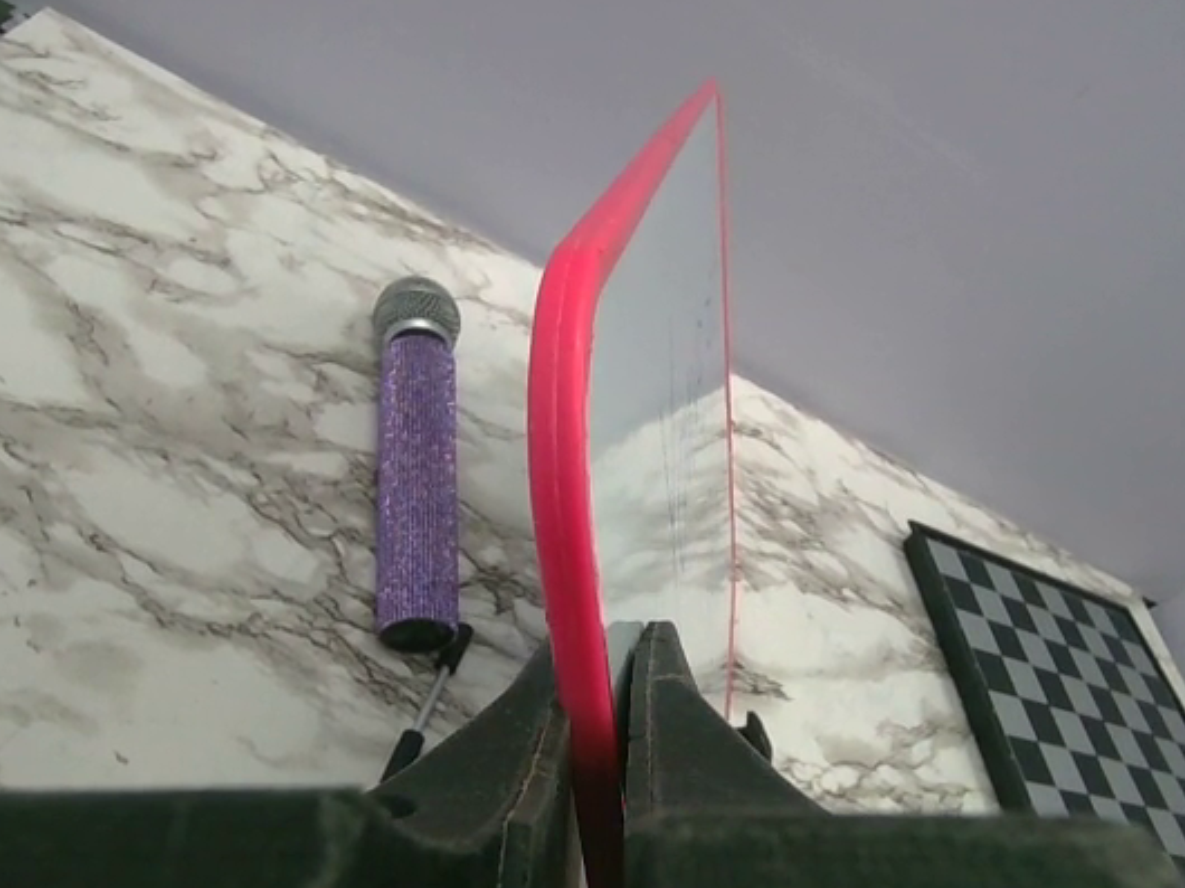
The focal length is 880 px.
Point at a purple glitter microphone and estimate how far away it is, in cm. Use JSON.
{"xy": [416, 316], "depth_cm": 49.3}
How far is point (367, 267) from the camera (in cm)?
56.8
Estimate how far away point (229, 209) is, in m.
0.53
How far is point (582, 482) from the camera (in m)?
0.09
